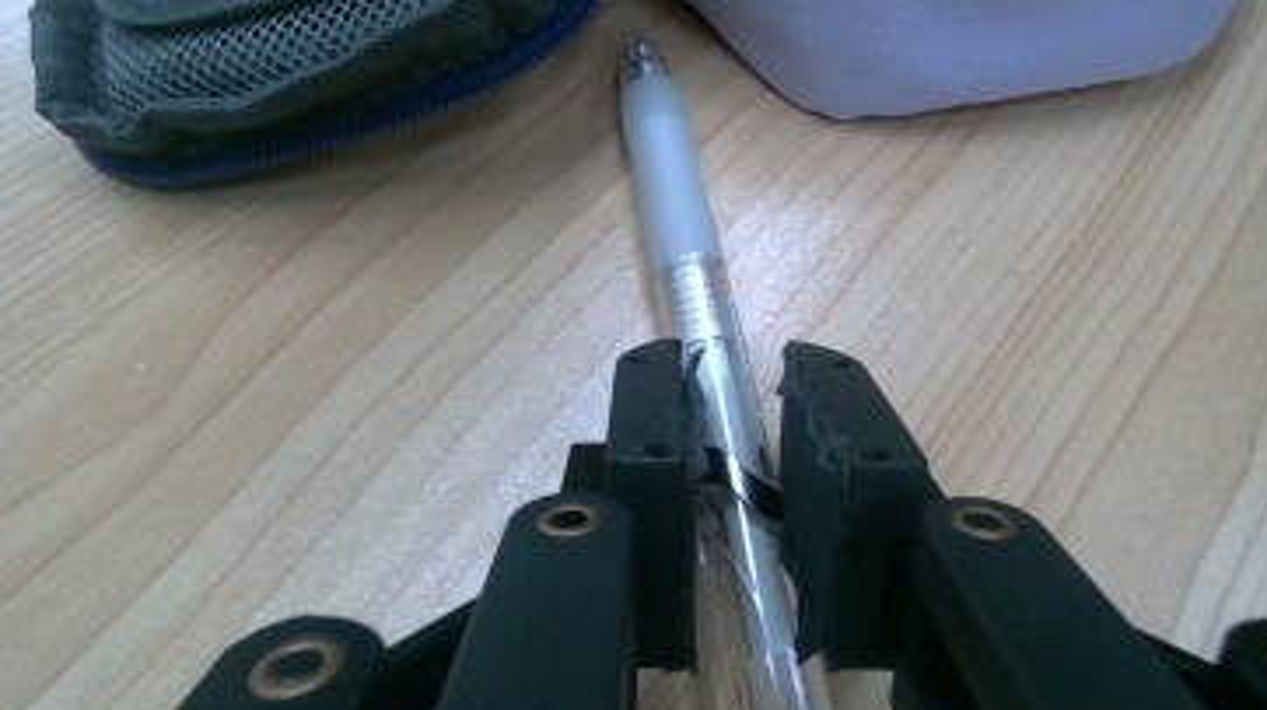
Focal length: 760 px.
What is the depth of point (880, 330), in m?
0.124
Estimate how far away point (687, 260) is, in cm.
11.1
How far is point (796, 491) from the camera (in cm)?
8.9
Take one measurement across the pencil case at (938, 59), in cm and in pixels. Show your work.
Physical size ≈ 8.5 cm
Edge pixels: (743, 59), (1191, 59)
Size in the image = 1191 - 743 = 448 px
